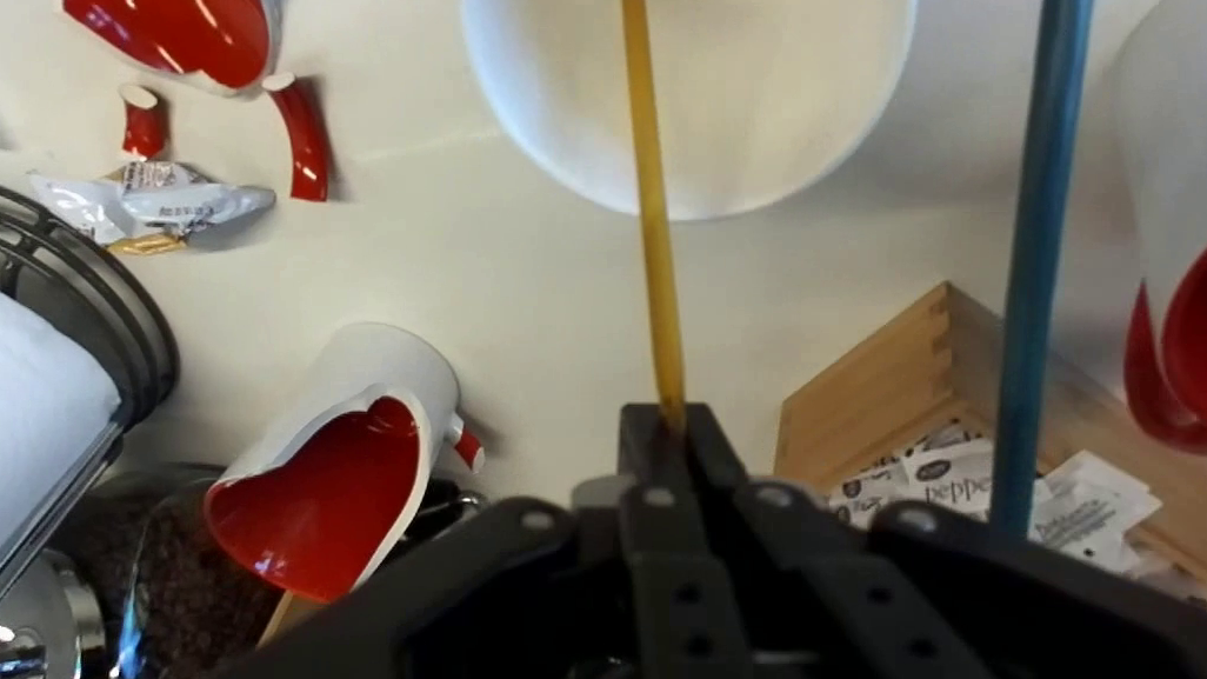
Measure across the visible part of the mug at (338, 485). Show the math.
True size ≈ 13.3 cm
Edge pixels: (265, 578), (442, 356)
Size in pixels = √((442 - 265)² + (578 - 356)²) = 284 px
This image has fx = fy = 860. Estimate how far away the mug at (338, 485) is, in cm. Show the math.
Distance = focal length × true size / size in pixels = 860 × 13.3 / 284 = 40.3 cm
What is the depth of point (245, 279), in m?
0.433
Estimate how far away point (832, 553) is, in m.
0.108
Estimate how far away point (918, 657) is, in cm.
8.7
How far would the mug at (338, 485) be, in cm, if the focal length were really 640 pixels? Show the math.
Distance = focal length × true size / size in pixels = 640 × 13.3 / 284 = 30.0 cm
